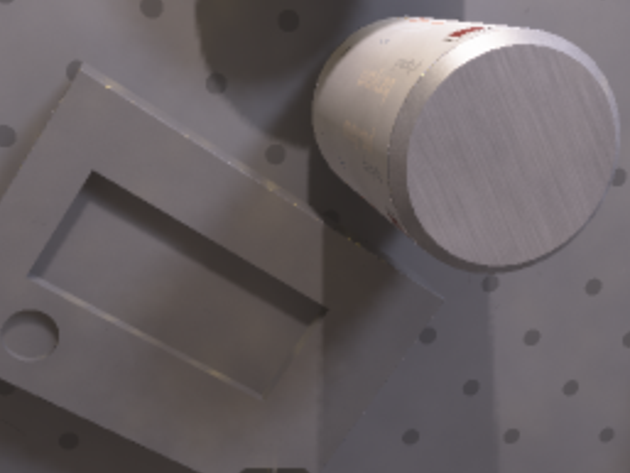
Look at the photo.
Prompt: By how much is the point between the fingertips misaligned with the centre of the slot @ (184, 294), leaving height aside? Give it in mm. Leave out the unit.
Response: 17

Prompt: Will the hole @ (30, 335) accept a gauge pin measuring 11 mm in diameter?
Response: Yes.

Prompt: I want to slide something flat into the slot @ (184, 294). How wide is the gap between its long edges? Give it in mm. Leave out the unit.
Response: 48

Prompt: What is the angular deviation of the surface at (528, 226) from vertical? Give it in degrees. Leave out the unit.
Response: 90

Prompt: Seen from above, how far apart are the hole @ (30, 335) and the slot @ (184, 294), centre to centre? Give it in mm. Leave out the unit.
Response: 60

